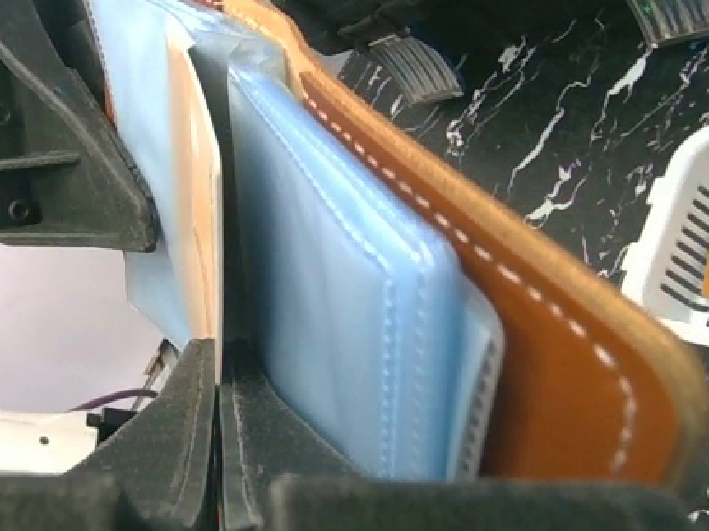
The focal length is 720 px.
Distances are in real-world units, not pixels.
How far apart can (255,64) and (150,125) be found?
0.05m

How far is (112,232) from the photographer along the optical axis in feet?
0.56

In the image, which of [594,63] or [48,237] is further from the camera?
[594,63]

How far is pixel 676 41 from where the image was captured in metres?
0.45

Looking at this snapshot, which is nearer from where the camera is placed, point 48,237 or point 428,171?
point 428,171

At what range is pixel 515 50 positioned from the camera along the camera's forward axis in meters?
0.57

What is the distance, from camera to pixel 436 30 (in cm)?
56.0

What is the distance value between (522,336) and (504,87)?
0.51 m

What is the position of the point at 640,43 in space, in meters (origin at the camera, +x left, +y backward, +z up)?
(-0.174, -0.478, 0.138)

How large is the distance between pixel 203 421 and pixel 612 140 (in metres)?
0.42

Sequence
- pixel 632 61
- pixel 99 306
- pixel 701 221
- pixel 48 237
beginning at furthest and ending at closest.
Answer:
pixel 99 306
pixel 632 61
pixel 701 221
pixel 48 237

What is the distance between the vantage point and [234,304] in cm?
12.6

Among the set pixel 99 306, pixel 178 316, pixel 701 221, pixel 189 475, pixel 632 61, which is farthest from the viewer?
pixel 99 306

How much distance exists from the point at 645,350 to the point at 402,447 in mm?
30

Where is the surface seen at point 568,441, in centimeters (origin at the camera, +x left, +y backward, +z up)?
(-2.2, -7.9, -1.8)

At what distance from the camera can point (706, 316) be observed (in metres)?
0.36

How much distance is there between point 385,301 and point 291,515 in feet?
0.17

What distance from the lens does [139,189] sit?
162mm

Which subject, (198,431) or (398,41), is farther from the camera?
(398,41)

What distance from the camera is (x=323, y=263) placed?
0.10 meters

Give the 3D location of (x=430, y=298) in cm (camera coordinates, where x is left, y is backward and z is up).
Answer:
(-0.8, -8.1, -0.4)

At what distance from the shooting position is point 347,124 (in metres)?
0.10

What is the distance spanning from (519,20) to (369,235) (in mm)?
508
